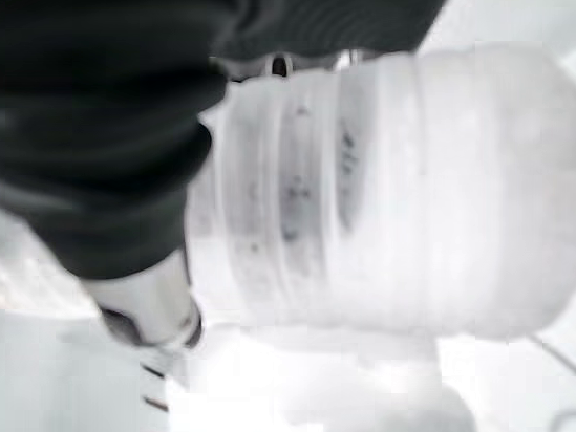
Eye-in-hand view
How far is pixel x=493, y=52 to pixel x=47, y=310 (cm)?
16 centimeters.
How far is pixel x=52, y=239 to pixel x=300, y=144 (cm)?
6 centimeters.
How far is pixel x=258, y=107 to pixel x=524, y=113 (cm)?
6 centimeters.
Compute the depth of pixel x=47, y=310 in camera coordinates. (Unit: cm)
11 centimeters.
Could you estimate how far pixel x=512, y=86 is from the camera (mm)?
88 millimeters.
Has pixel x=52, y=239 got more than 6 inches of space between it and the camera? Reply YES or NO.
NO.
